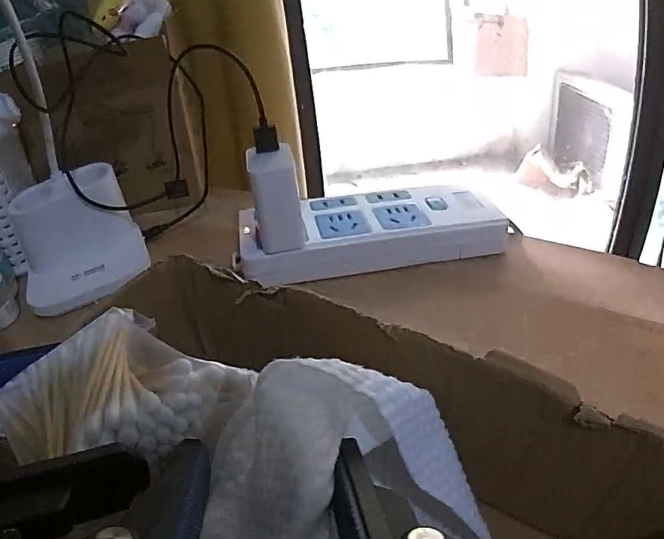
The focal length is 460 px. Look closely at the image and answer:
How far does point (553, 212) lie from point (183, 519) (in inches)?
70.41

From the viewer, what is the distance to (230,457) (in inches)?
4.07

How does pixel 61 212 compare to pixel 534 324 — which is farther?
pixel 61 212

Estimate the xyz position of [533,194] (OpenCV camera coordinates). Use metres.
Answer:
(0.784, -0.304, 1.668)

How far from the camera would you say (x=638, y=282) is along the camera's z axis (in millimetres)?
284

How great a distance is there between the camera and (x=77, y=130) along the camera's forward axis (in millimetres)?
327

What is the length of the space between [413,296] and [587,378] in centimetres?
11.8

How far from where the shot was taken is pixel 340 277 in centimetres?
30.5

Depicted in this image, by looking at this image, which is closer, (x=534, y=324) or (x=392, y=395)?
(x=392, y=395)

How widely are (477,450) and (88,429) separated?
130mm

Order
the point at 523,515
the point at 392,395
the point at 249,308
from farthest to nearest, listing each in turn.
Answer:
the point at 249,308 > the point at 523,515 > the point at 392,395

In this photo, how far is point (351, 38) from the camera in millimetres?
1419

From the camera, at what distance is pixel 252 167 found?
266 millimetres

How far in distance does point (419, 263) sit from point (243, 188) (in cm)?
22.8

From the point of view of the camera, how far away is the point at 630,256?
3.446 feet

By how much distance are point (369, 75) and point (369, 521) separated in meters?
1.607

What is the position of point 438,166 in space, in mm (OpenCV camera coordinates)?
(405, -393, 1697)

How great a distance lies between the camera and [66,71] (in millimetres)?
286

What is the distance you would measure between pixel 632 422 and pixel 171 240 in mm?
342

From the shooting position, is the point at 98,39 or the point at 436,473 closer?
the point at 436,473

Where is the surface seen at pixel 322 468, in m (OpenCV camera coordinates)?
(-0.001, 0.044, 0.096)

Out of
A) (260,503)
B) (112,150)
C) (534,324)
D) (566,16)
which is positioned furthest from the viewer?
(566,16)

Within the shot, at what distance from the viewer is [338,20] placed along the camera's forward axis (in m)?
1.387
